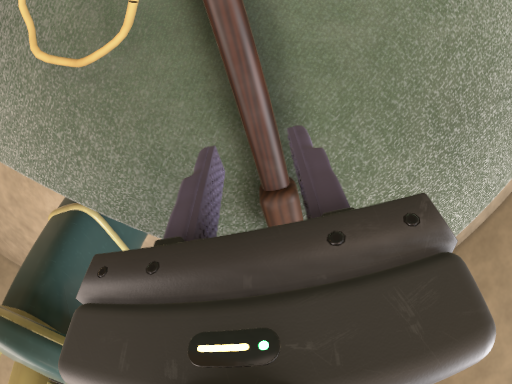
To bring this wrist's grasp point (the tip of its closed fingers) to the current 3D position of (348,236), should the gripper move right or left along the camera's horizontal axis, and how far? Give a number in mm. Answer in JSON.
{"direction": "right", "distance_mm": 23}

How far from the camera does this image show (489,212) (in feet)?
4.744

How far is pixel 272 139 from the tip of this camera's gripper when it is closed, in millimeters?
113

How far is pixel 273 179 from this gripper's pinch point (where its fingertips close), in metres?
0.140

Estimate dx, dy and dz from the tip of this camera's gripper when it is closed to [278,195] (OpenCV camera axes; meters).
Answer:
(0.027, 0.029, 0.142)

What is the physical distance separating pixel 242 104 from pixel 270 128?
38mm

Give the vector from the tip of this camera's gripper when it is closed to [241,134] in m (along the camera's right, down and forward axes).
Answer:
(-0.016, -0.042, 0.139)

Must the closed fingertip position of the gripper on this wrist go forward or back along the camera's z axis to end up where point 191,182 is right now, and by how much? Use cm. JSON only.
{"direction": "back", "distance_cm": 3.1}

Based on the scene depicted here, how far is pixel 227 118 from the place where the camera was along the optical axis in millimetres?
277

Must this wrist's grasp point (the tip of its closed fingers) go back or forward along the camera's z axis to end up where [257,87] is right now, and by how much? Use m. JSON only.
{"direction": "forward", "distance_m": 0.073}

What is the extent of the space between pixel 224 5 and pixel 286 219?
24.2 centimetres

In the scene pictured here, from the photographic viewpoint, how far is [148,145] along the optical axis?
0.293 meters

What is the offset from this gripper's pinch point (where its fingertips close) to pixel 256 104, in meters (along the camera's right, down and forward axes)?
(0.001, -0.059, 0.083)

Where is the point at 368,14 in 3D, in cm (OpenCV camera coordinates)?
(11.6, -18.4, 20.1)

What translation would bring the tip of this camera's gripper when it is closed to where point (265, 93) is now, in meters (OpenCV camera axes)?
(0.010, -0.069, 0.080)

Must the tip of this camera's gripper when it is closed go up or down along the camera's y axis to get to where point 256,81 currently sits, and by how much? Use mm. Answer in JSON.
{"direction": "up", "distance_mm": 77}

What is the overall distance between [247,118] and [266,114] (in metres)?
0.019

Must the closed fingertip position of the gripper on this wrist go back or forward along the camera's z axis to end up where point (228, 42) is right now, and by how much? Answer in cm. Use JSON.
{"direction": "forward", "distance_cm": 4.5}

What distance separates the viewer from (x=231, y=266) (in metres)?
0.061

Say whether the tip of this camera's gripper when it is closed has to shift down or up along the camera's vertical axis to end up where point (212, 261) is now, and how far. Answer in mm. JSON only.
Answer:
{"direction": "down", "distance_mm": 43}
